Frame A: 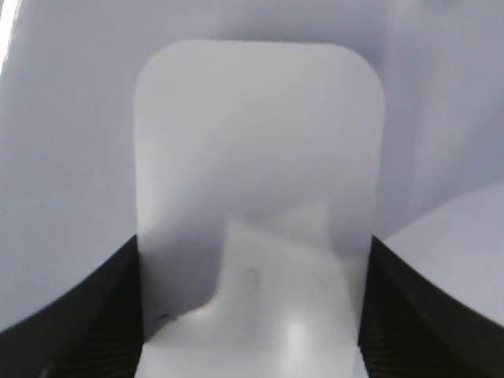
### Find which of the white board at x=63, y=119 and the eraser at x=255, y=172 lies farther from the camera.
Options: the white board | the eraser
the white board

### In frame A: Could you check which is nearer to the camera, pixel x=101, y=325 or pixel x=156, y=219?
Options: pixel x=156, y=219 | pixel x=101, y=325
pixel x=101, y=325

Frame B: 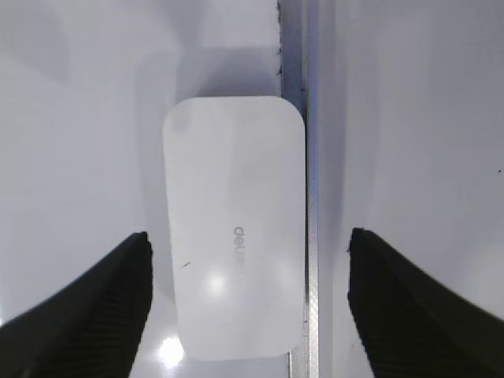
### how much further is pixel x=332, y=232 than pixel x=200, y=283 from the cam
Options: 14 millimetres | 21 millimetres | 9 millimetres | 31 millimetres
31 millimetres

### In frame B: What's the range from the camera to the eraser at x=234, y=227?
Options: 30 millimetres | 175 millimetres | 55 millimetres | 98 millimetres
175 millimetres

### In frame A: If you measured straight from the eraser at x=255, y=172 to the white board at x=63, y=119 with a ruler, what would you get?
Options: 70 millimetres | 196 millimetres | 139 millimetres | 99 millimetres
70 millimetres

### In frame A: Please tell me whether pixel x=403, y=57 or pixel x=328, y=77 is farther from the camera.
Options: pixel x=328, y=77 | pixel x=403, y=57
pixel x=403, y=57

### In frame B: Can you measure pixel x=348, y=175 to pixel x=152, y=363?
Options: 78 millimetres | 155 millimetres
155 millimetres

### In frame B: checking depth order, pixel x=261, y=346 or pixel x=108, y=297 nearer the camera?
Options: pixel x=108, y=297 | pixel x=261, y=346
pixel x=108, y=297

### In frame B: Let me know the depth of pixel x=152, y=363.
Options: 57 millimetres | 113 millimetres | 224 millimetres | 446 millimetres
224 millimetres

